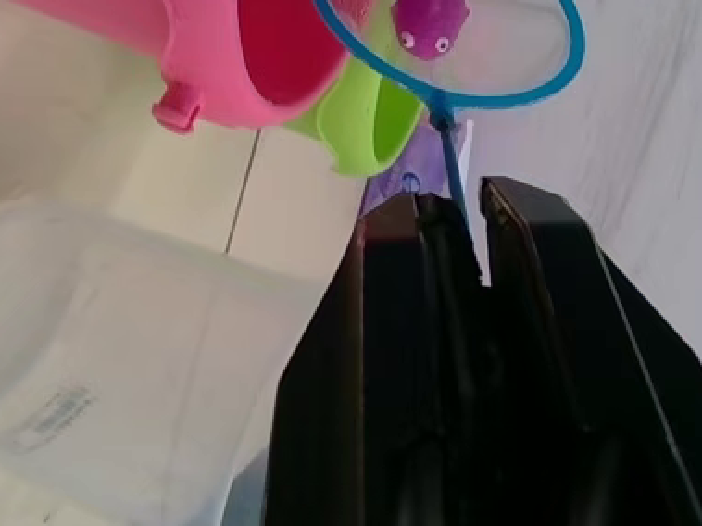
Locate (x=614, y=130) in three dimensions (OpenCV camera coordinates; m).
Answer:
(0.243, -0.122, 0.651)

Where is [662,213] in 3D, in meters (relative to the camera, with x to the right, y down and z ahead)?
(0.286, -0.045, 0.649)

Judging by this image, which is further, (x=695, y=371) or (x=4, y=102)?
(x=4, y=102)

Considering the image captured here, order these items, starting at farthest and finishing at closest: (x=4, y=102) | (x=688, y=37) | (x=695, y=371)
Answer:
(x=688, y=37) > (x=4, y=102) > (x=695, y=371)

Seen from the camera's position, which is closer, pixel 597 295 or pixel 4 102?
pixel 597 295

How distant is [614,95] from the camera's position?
0.64 m

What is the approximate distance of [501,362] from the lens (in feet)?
0.22

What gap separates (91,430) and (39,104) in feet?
0.33

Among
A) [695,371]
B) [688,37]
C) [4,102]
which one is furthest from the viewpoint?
[688,37]

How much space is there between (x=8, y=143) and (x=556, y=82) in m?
0.16

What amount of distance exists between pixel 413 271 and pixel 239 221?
0.34 m

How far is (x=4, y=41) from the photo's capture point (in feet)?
0.67

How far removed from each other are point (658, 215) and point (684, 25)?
0.17 m

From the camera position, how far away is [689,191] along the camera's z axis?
638 mm

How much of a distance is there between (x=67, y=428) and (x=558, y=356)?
0.18 m

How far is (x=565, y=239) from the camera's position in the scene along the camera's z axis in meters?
0.07

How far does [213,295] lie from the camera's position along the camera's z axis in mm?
216

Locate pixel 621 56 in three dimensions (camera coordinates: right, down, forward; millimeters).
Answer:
(248, -189, 637)

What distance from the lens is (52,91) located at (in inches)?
9.11

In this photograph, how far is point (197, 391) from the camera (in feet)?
0.67

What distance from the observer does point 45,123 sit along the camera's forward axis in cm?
23.5

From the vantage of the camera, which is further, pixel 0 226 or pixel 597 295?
pixel 0 226
